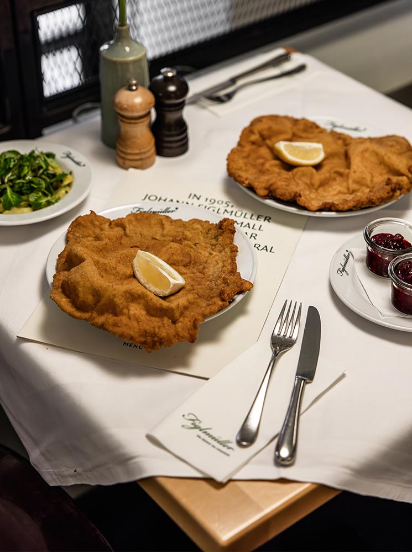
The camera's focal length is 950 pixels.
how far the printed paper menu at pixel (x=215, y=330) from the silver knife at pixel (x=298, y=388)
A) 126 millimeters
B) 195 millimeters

A

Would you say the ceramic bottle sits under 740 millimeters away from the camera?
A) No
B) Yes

A

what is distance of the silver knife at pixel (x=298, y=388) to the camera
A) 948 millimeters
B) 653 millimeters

A

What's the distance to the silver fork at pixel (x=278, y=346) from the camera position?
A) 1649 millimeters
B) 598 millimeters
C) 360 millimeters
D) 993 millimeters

D

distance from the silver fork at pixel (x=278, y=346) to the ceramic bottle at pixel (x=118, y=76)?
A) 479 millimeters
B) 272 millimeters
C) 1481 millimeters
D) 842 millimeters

A

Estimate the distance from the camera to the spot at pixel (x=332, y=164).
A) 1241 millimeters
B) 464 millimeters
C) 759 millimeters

A

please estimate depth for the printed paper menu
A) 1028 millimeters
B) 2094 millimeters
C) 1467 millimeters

A

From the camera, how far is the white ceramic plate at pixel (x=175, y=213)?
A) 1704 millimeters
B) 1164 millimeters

B

